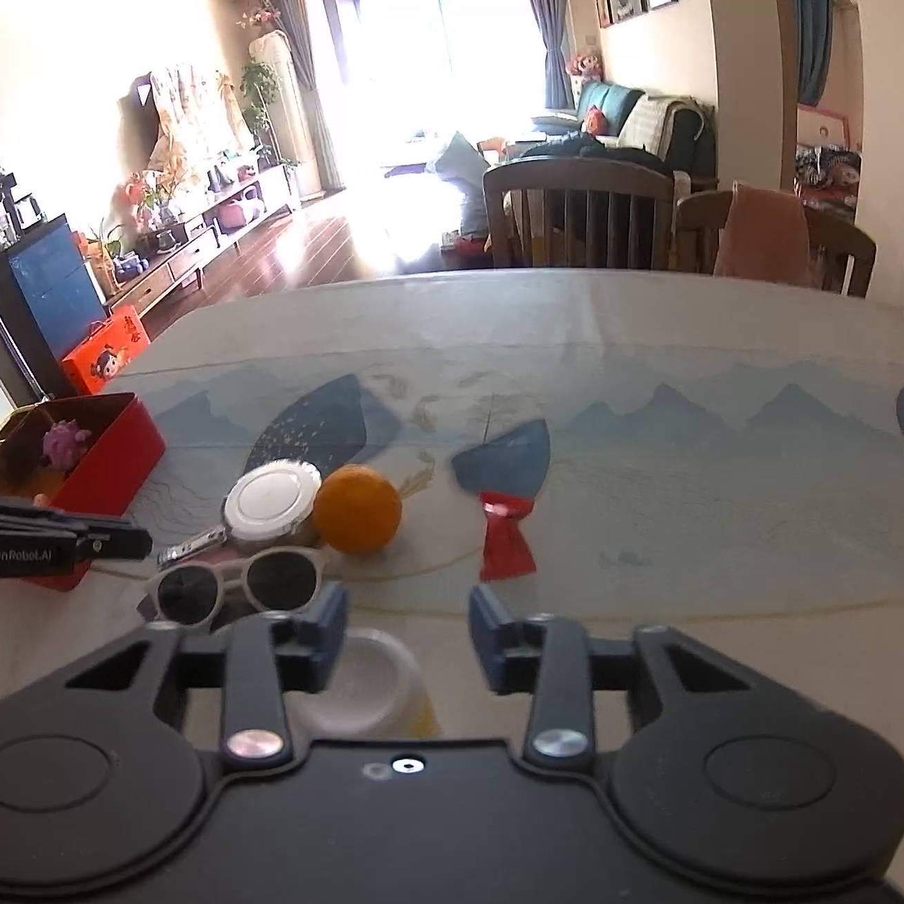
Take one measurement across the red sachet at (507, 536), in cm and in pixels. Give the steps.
Actual span: about 5.2 cm
Opposite edges: (507, 494), (508, 578)
Span in the image = sqrt((508 - 507)^2 + (578 - 494)^2) = 84 px
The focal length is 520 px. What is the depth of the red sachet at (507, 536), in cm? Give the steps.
Depth = focal length * actual span / span in the image = 520 * 5.2 / 84 = 32.2 cm
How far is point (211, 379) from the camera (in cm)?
54.0
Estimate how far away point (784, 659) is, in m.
0.219
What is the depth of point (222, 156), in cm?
324.5
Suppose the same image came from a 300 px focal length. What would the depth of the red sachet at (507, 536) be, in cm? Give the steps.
Depth = focal length * actual span / span in the image = 300 * 5.2 / 84 = 18.6 cm
